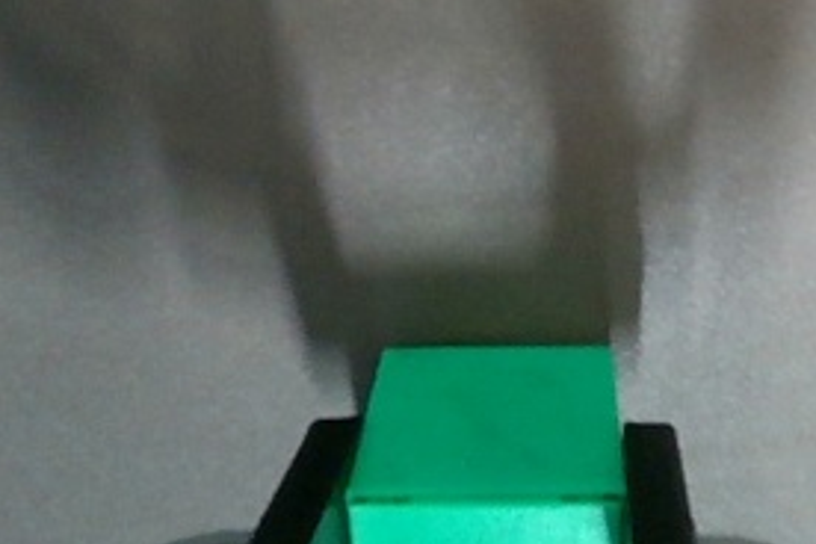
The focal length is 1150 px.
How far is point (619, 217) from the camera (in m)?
0.166
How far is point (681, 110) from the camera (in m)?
0.159
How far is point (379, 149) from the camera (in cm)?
16.1
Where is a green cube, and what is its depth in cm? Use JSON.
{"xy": [486, 498], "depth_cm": 13.8}
